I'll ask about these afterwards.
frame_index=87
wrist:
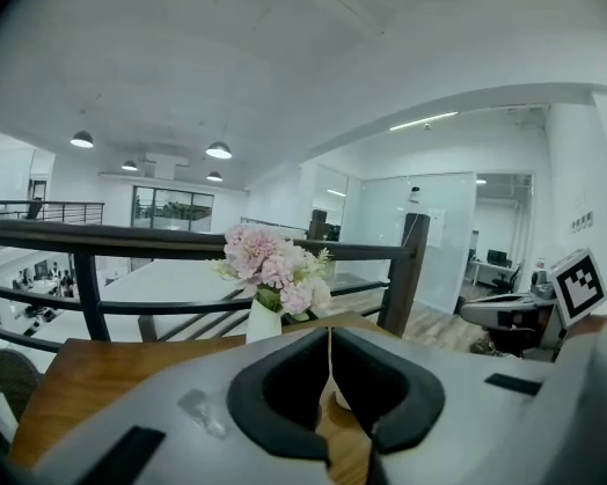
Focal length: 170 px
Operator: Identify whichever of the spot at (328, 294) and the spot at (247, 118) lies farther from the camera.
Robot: spot at (247, 118)
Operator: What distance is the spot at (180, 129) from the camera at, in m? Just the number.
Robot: 3.66
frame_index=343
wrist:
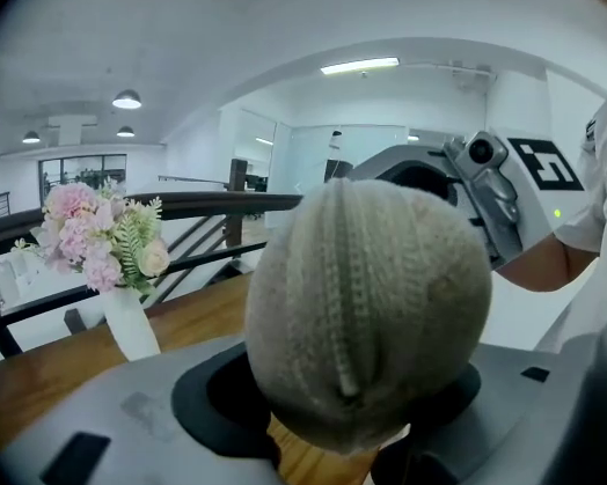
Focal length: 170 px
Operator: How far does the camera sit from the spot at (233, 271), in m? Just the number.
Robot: 2.07
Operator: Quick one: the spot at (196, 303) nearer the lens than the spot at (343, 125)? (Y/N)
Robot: Y
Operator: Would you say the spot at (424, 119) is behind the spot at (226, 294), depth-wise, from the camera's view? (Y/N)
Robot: Y
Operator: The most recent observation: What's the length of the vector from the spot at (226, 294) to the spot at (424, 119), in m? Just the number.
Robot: 3.25
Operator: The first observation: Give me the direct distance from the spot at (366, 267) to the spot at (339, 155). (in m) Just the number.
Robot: 2.47
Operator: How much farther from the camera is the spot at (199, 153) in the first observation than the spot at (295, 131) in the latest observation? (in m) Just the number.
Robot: 1.27
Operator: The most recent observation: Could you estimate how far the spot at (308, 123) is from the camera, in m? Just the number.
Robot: 3.18
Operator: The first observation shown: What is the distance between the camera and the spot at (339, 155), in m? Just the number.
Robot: 3.47
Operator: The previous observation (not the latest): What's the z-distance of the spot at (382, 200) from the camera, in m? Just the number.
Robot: 3.42
